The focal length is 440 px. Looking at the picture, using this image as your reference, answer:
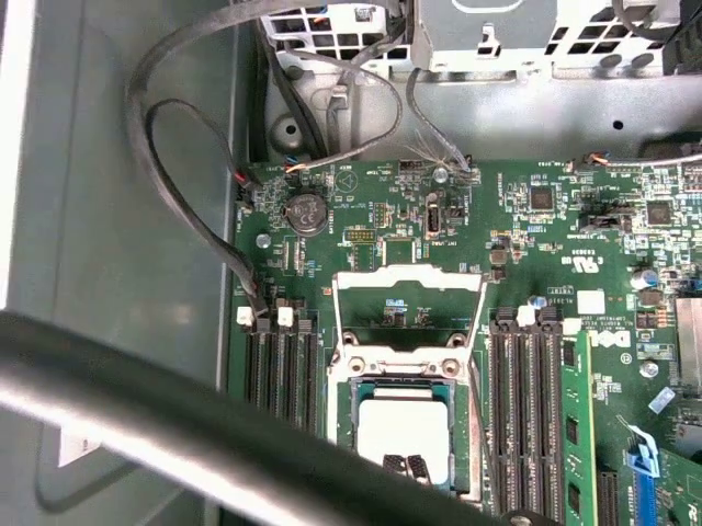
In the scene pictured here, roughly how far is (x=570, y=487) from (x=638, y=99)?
0.681ft

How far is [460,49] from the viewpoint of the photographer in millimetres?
151

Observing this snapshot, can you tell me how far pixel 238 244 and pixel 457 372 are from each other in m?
0.131

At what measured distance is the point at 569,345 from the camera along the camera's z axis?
198 millimetres

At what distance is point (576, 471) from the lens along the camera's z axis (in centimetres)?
19.0

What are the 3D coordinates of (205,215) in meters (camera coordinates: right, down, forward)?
(-0.069, -0.025, 0.204)

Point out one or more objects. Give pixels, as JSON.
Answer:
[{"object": "dark blurred bar", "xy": [165, 406]}]

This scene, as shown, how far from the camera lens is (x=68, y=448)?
4.53 inches

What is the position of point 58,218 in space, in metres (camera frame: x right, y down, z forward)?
(-0.075, -0.013, 0.111)

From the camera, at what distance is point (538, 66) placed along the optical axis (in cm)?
24.1

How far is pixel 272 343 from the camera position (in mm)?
220

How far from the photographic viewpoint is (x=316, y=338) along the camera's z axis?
0.222 metres

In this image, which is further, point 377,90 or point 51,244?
point 377,90

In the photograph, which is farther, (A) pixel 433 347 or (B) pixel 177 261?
(A) pixel 433 347

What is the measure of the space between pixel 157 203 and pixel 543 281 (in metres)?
0.181

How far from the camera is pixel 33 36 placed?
0.305ft

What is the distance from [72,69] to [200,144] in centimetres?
8.2

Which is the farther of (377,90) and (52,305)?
(377,90)
